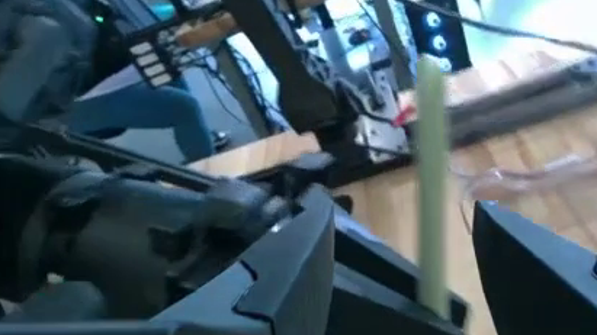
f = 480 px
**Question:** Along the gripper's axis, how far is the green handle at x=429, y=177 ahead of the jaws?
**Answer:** around 0.033 m

